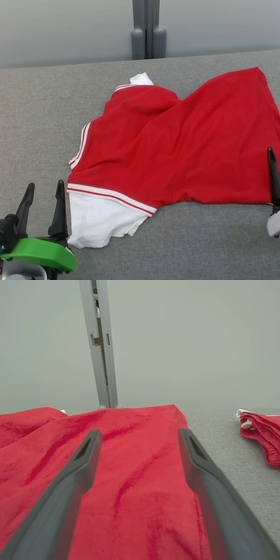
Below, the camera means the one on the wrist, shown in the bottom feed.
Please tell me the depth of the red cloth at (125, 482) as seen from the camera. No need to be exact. approx. 0.23 m
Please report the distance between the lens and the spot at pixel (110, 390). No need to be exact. approx. 0.74 m
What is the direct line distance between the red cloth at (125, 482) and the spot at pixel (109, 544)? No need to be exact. approx. 0.07 m
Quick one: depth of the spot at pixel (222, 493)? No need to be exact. approx. 0.07 m
